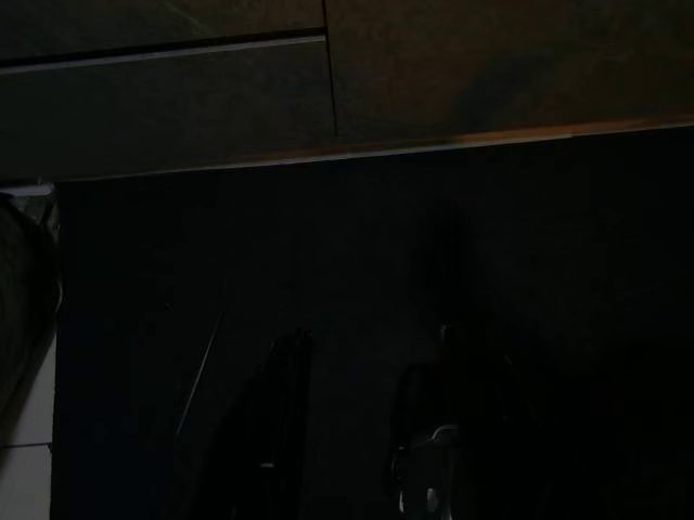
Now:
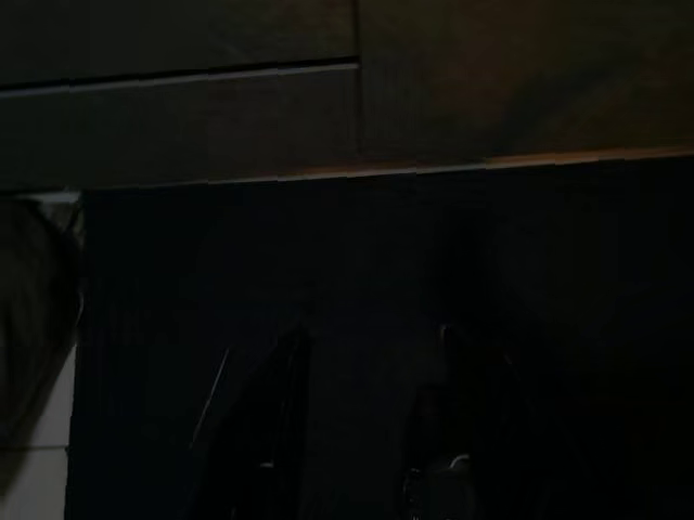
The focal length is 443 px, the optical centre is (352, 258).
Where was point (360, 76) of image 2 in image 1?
[329, 51]
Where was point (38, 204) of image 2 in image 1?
[10, 197]
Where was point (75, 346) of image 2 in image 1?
[55, 338]
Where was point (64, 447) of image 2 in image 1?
[47, 444]
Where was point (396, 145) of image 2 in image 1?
[371, 124]
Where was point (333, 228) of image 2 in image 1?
[313, 212]
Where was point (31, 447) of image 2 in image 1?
[14, 444]
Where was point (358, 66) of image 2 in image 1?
[326, 40]
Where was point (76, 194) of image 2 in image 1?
[49, 186]
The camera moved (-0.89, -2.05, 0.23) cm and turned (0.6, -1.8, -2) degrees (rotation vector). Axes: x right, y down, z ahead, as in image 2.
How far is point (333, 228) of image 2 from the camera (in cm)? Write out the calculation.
Same point in image 1: (313, 212)
Lens distortion: small
Corrected for the turn = (313, 212) rotated by (-0.6, 1.8, 2) degrees = (329, 216)
Shift in y = 216 - 228 = -12 px
Pixels from centre = 216 - 258 = -42 px
Depth = (focal length × move down - pixels from centre × move ahead) / shift = (443 × (-2.05) - (-42) × 0.23) / (-12) = (-908.15 - (-9.66)) / (-12) = -898.49 / (-12) = 74.9 cm
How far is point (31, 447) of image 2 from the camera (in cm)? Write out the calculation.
Same point in image 1: (14, 444)
Lens distortion: small
Corrected for the turn = (14, 444) rotated by (-0.6, 1.8, 2) degrees = (28, 434)
Shift in y = 434 - 447 = -13 px
Pixels from centre = 434 - 258 = 176 px
Depth = (focal length × move down - pixels from centre × move ahead) / shift = (443 × (-2.05) - 176 × 0.23) / (-13) = (-908.15 - 40.48) / (-13) = -948.63 / (-13) = 73.0 cm
